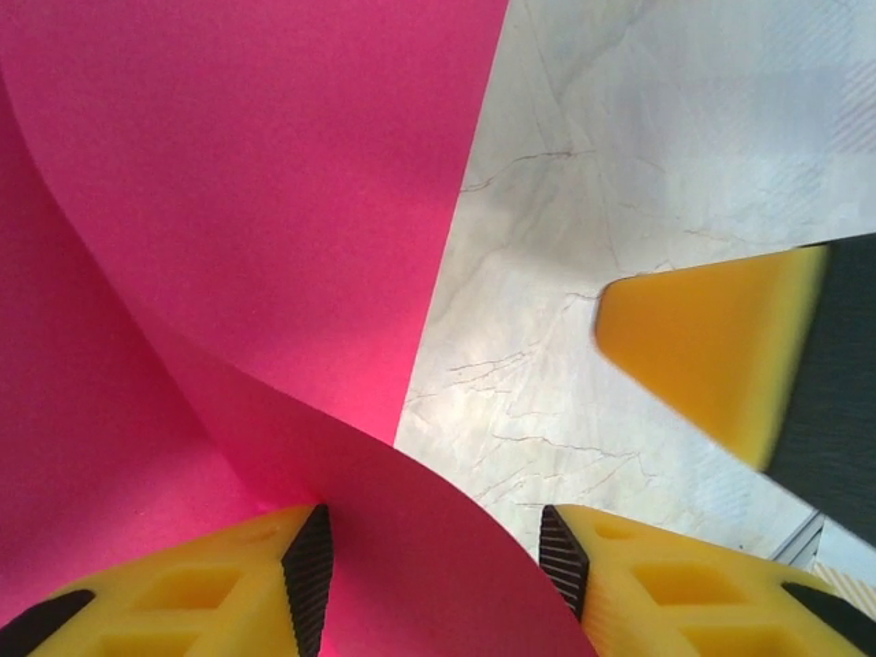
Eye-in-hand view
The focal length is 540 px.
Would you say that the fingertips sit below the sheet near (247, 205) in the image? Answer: Yes.
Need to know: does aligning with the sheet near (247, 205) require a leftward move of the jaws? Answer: Yes.
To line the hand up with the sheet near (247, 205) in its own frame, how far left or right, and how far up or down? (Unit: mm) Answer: 36 millimetres left, 49 millimetres up.
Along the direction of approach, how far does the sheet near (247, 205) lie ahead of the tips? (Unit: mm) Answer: 35 millimetres.
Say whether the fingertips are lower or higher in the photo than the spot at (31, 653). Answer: Higher.
